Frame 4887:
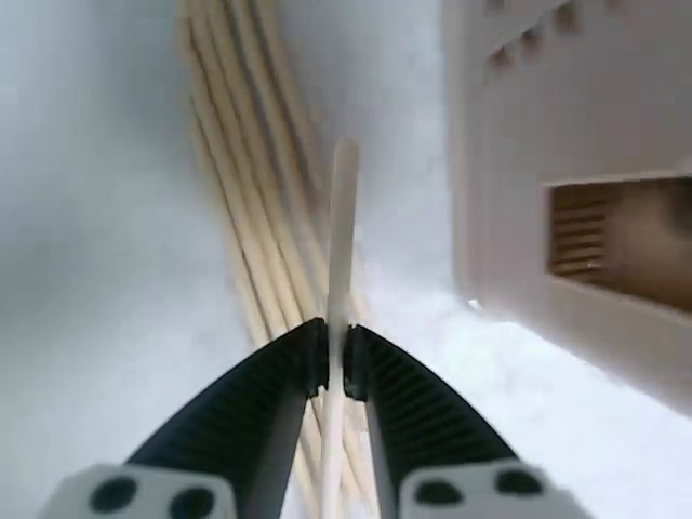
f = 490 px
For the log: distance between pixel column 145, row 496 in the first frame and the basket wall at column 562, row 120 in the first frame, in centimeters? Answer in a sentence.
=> The direct distance between pixel column 145, row 496 in the first frame and the basket wall at column 562, row 120 in the first frame works out to 11.2 centimeters.
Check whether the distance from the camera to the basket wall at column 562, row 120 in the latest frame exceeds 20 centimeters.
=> no
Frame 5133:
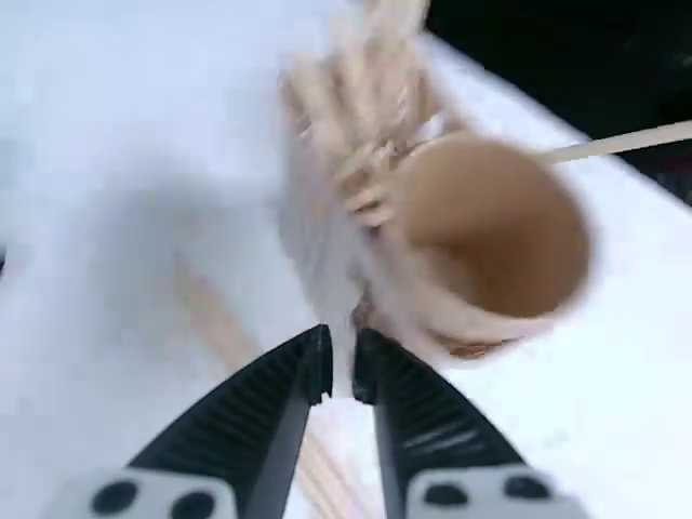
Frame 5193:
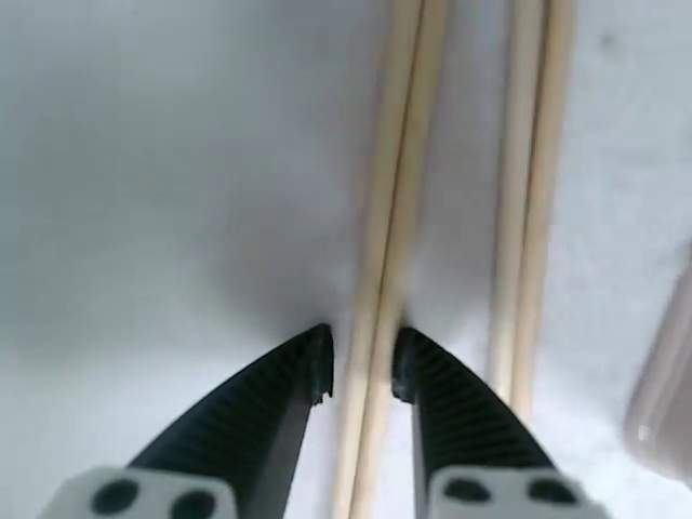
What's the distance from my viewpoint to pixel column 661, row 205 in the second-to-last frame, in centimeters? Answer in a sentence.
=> Pixel column 661, row 205 in the second-to-last frame has a depth from the camera of 40.9 centimeters.
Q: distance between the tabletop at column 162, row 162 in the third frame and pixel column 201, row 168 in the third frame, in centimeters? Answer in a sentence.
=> The segment joining the tabletop at column 162, row 162 in the third frame and pixel column 201, row 168 in the third frame has a length of 1.0 centimeters.
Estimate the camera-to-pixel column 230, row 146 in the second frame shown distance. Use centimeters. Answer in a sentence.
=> Pixel column 230, row 146 in the second frame shown has a depth from the camera of 36.3 centimeters.
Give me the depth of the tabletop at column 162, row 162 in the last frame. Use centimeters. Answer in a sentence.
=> Relative to the camera, the tabletop at column 162, row 162 in the last frame sits at a depth of 12.3 centimeters.
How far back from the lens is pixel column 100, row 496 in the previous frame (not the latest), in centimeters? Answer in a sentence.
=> In camera coordinates, pixel column 100, row 496 in the previous frame (not the latest) has a depth of 7.2 centimeters.
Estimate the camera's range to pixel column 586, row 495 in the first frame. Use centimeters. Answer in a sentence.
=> The camera is separated from pixel column 586, row 495 in the first frame by 19.8 centimeters.
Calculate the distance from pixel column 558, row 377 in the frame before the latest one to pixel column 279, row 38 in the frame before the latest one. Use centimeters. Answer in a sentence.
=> The 3D distance between pixel column 558, row 377 in the frame before the latest one and pixel column 279, row 38 in the frame before the latest one comes to 34.6 centimeters.
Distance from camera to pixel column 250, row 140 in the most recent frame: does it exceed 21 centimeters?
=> no
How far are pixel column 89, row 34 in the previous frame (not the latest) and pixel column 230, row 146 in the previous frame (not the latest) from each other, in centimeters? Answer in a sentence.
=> The Euclidean distance from pixel column 89, row 34 in the previous frame (not the latest) to pixel column 230, row 146 in the previous frame (not the latest) measures 15.1 centimeters.
